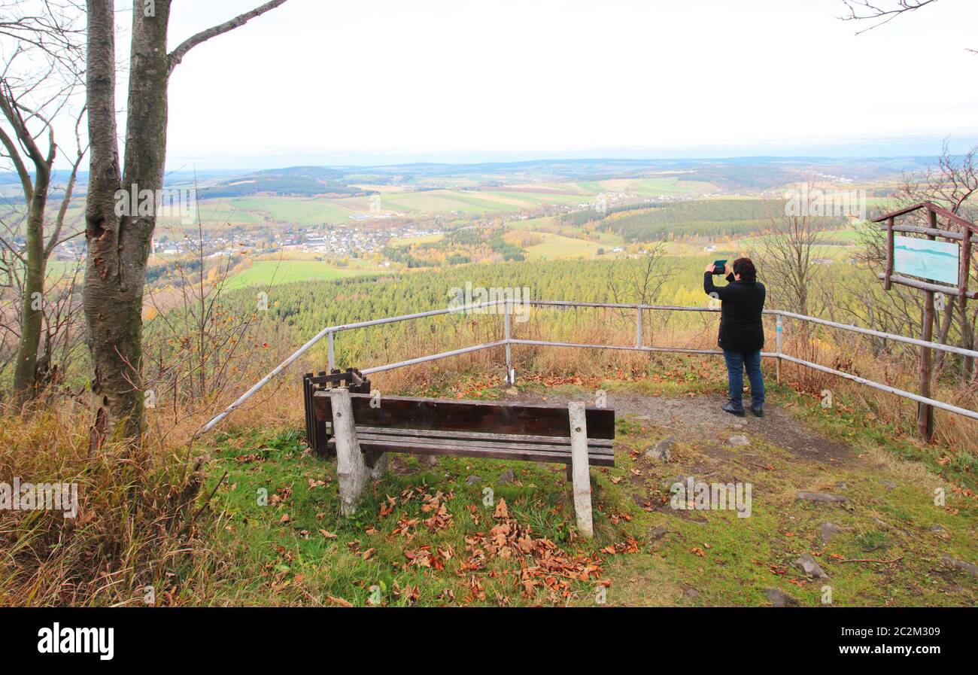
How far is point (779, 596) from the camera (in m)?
3.658
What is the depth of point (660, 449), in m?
5.760
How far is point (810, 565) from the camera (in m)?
4.004
